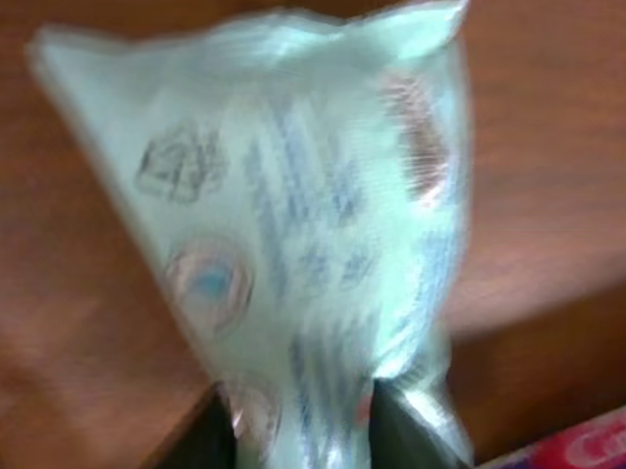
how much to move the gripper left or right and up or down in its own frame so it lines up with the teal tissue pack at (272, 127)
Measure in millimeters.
Left 5 mm / up 51 mm
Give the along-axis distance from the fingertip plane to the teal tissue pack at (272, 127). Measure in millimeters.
20 mm
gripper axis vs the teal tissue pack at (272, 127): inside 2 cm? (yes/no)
No
